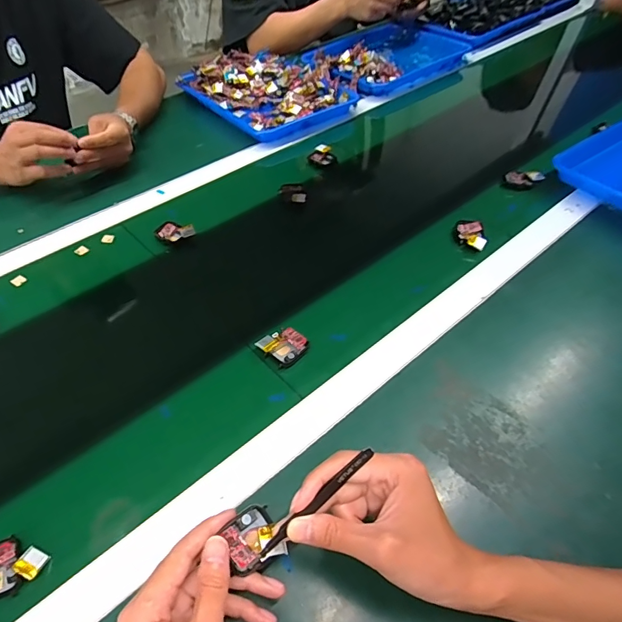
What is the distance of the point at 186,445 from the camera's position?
1.286 ft

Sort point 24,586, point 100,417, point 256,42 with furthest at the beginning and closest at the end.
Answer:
1. point 256,42
2. point 100,417
3. point 24,586

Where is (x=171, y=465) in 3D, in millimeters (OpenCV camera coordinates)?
(-135, 150, 377)

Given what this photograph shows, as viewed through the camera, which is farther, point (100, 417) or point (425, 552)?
point (100, 417)

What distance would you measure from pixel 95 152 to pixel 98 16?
0.345 m

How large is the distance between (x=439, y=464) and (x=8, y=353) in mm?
744

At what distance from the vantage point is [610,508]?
38.7 centimetres

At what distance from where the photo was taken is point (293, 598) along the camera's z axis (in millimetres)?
309

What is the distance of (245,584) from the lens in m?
0.278

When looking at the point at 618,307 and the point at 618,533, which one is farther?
the point at 618,307

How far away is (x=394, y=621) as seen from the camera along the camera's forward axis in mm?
312

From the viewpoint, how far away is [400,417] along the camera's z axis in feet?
1.381

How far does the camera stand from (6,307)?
49.8 centimetres

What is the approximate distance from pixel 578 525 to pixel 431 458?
12.9 centimetres

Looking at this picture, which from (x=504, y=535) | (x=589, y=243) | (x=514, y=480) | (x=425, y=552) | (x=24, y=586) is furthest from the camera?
(x=589, y=243)

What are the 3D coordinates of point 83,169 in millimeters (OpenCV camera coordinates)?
(-362, -220, 648)

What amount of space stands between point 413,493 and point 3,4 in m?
0.965

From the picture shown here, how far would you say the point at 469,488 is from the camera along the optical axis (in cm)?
38.3

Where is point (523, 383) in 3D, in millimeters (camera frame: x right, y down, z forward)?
(222, 81, 469)

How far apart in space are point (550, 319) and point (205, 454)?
0.428 metres

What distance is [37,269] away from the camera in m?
0.538

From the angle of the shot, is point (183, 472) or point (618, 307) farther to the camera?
point (618, 307)

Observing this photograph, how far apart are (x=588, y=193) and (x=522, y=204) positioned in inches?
3.31
